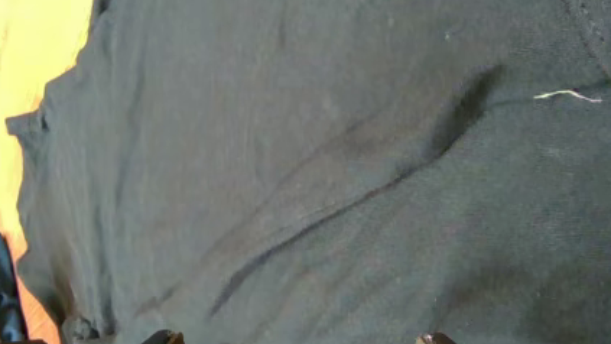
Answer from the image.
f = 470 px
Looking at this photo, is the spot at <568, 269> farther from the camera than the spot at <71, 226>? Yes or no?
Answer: no
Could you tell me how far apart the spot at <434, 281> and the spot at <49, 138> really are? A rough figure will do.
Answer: Just about 45cm.
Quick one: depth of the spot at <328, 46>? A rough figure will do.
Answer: Looks like 19cm.
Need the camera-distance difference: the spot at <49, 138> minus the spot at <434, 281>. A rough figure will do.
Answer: by 32cm
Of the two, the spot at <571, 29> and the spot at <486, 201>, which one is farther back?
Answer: The more distant is the spot at <486, 201>.
